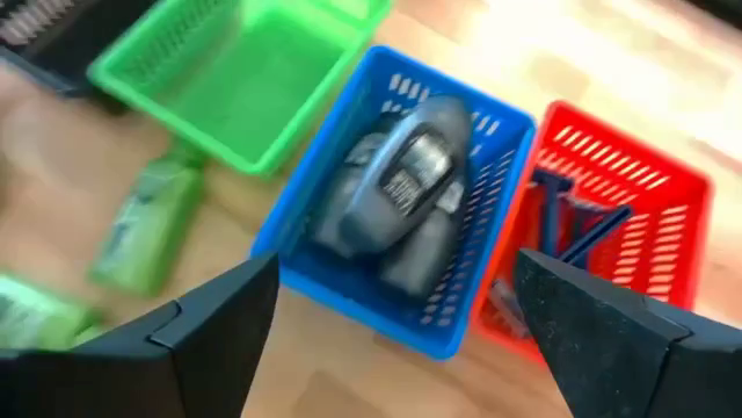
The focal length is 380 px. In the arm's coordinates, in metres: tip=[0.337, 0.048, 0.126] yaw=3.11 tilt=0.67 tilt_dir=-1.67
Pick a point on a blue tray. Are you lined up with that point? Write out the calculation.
Blue tray: pixel (347, 273)
Spot straight below the gripper: (377, 301)
Error right in the image ≈ -0.018 m
Error up in the image ≈ 0.016 m
Image right, in the arm's axes = (cos(yaw), sin(yaw)) = (cos(3.11), sin(3.11)) = (-1.000, 0.032)
Image up, in the arm's axes = (-sin(yaw), cos(yaw)) = (-0.032, -1.000)
Move = error right · image right + error up · image up = -0.018 · (-1.000, 0.032) + 0.016 · (-0.032, -1.000) = (0.017, -0.017) m
Goal = tip + move = (0.337, 0.048) + (0.017, -0.017) = (0.354, 0.031) m
Length of the move = √(0.017² + (-0.017)²) = 0.024 m
Lined up (within 0.02 m)? 0.024 ≥ 0.02, so no
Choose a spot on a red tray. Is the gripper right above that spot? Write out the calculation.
Red tray: pixel (649, 185)
Spot straight below the gripper: (377, 301)
Error right in the image ≈ 0.179 m
Error up in the image ≈ 0.075 m
Image right, in the arm's axes = (cos(yaw), sin(yaw)) = (cos(3.11), sin(3.11)) = (-1.000, 0.032)
Image up, in the arm's axes = (-sin(yaw), cos(yaw)) = (-0.032, -1.000)
Move = error right · image right + error up · image up = 0.179 · (-1.000, 0.032) + 0.075 · (-0.032, -1.000) = (-0.181, -0.069) m
Goal = tip + move = (0.337, 0.048) + (-0.181, -0.069) = (0.156, -0.021) m
Length of the move = √((-0.181)² + (-0.069)²) = 0.194 m
Lined up (within 0.02 m)? 0.194 ≥ 0.02, so no
